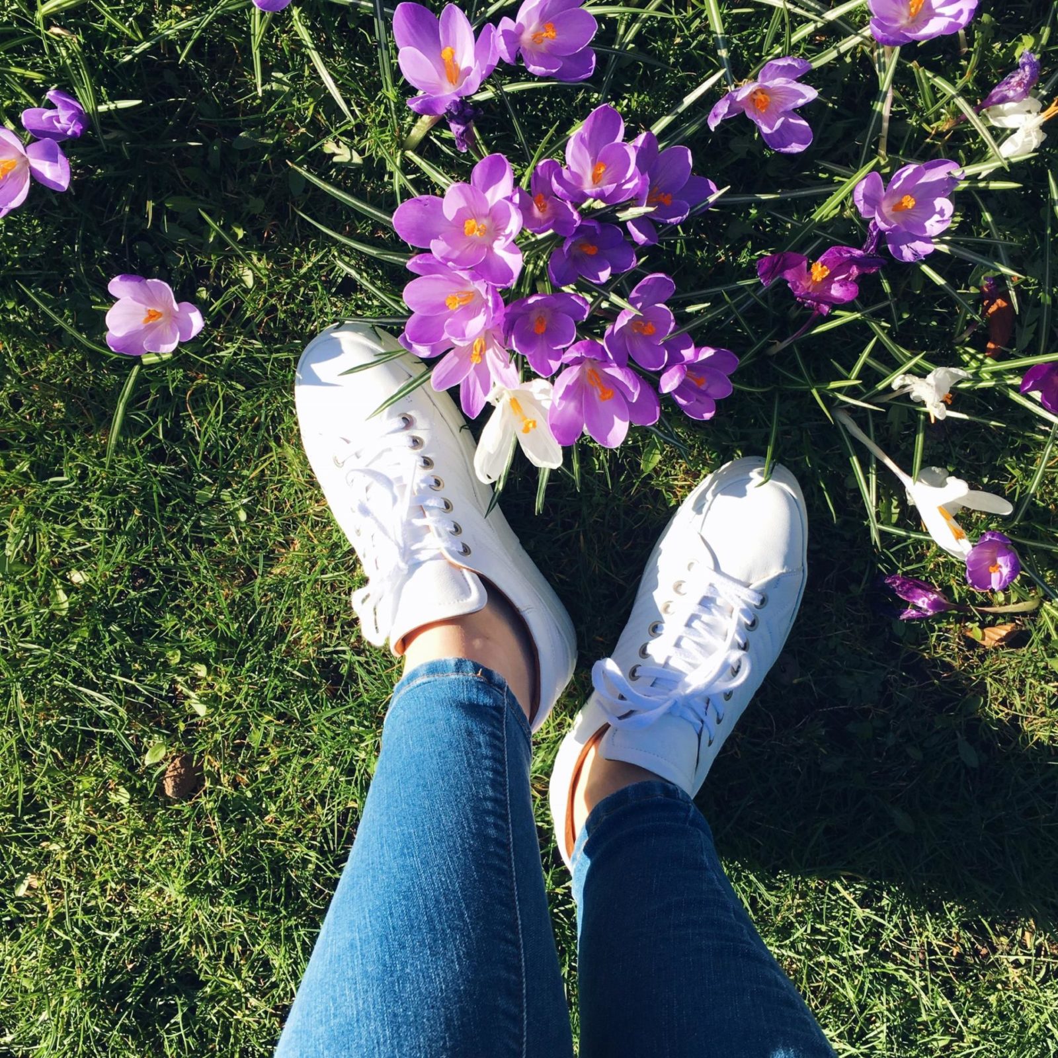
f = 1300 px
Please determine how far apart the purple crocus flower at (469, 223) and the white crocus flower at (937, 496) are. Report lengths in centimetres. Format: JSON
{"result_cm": 30.9}
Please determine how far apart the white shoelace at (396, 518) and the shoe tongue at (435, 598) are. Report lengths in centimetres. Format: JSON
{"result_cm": 6.5}
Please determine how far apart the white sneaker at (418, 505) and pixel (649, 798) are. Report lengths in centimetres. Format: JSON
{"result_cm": 23.4}
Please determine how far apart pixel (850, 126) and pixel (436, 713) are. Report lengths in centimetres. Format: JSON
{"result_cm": 43.5}
